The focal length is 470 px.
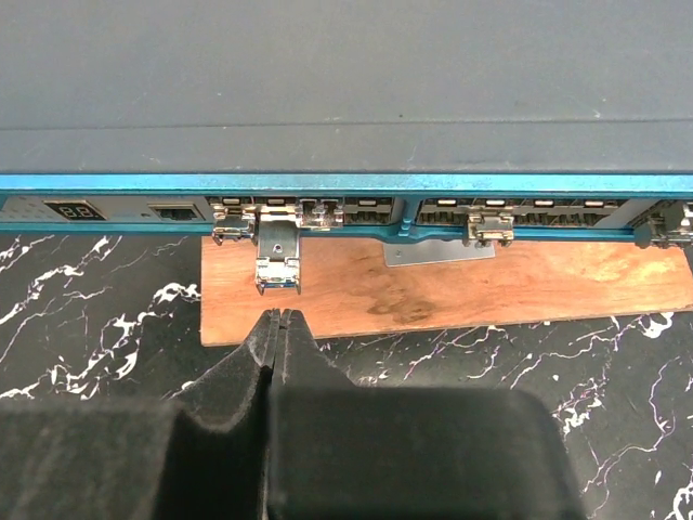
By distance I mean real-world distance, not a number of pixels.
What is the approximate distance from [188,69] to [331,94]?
45 mm

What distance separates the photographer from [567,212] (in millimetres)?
142

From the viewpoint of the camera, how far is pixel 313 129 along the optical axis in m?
0.129

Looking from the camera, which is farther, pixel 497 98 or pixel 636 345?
pixel 636 345

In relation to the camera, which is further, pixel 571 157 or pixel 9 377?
pixel 9 377

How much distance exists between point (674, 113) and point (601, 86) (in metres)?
0.019

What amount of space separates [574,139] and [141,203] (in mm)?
126

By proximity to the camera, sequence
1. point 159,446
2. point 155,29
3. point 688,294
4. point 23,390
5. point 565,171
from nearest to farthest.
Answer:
1. point 159,446
2. point 565,171
3. point 155,29
4. point 23,390
5. point 688,294

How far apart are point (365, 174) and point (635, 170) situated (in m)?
0.067

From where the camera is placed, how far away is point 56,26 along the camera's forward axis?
14.6 centimetres

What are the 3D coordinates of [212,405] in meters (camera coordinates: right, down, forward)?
(-0.021, 0.023, 0.072)

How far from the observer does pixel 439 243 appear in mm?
441

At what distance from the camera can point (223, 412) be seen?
68 millimetres

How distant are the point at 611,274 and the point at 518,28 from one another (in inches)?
14.15

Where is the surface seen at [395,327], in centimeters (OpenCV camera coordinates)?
(4.2, 5.9, 41.7)

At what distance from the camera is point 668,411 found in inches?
16.21

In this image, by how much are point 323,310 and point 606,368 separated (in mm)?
250

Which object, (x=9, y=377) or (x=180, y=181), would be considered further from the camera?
(x=9, y=377)

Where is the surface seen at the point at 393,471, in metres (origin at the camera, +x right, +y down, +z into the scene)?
(0.003, 0.014, 0.031)

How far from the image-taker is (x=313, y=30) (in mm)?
142

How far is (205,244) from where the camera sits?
0.439 metres

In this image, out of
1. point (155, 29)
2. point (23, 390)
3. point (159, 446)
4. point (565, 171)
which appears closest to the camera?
point (159, 446)

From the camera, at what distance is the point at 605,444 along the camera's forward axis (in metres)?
0.401
